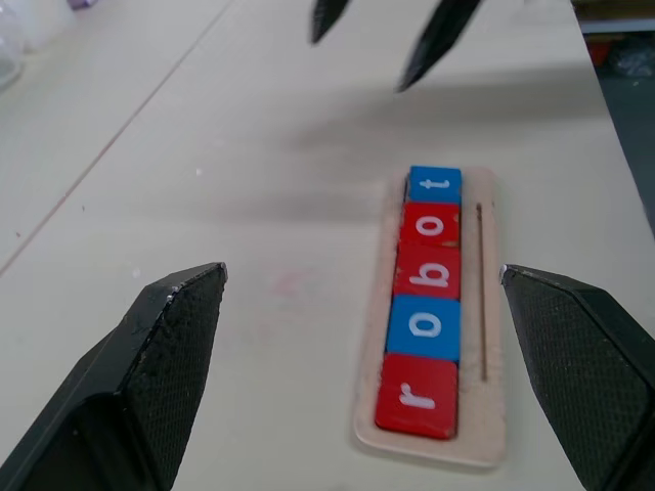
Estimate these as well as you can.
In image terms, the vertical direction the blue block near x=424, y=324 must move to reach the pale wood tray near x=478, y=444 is down.
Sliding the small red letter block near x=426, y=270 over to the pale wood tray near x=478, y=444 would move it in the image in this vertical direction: down.
